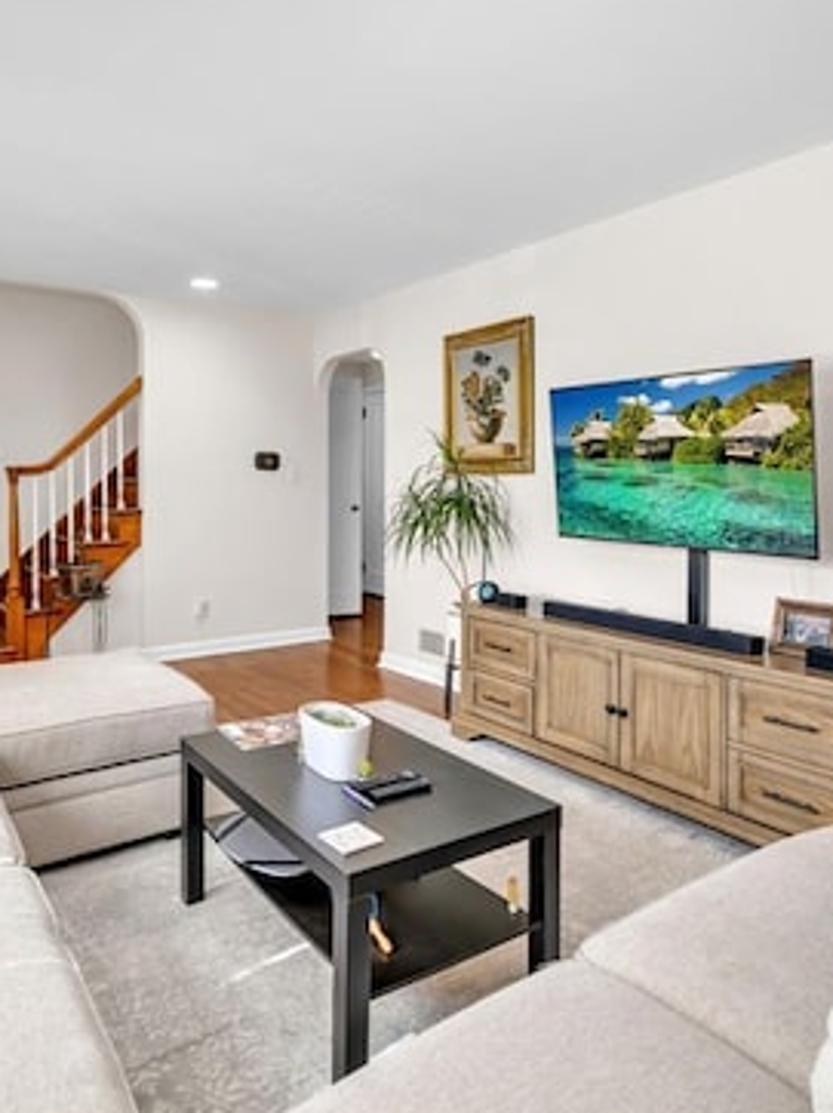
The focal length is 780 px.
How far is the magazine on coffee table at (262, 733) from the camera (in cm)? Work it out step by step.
Edge pixels: (221, 733), (296, 721)
Real size ~ 22.5 cm
Size in pixels = sqrt((296 - 221)**2 + (733 - 721)**2) = 76 px
Depth = focal length * real size / size in pixels = 780 * 22.5 / 76 = 230.9 cm
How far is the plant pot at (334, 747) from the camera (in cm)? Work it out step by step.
Edge pixels: (334, 701), (334, 782)
Real size ~ 19.9 cm
Size in pixels = 782 - 701 = 81 px
Depth = focal length * real size / size in pixels = 780 * 19.9 / 81 = 191.6 cm
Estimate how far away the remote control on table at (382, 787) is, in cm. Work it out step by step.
Edge pixels: (349, 797), (427, 778)
Real size ~ 19.0 cm
Size in pixels = sqrt((427 - 349)**2 + (797 - 778)**2) = 80 px
Depth = focal length * real size / size in pixels = 780 * 19.0 / 80 = 185.2 cm
